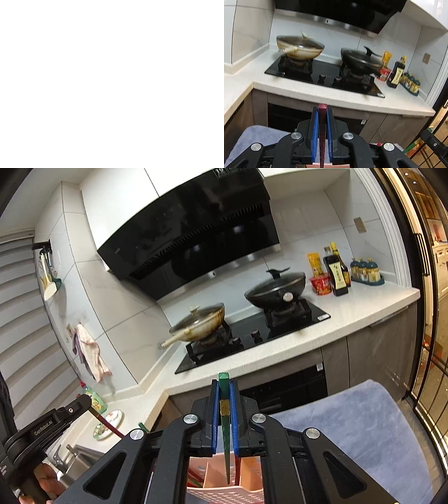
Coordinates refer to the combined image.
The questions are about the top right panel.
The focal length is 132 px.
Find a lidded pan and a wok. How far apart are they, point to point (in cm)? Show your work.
Lidded pan: at (361, 60), depth ≈ 77.3 cm
Wok: at (299, 47), depth ≈ 70.9 cm
Gap in the image plane ≈ 37.0 cm
Depth gap = 77.3 − 70.9 = 6.4 cm
Straight-line distance = √(gap in the image plane² + depth gap²) = √(37.0² + 6.4²) = 37.5 cm
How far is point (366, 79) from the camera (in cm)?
92.1
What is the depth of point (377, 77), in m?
1.098
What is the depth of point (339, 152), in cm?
6.6
